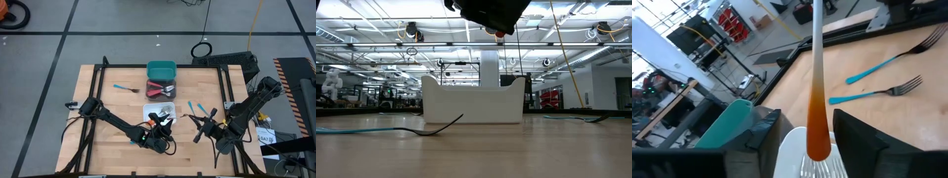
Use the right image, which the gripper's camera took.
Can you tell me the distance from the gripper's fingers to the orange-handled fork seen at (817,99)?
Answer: 0.8 in.
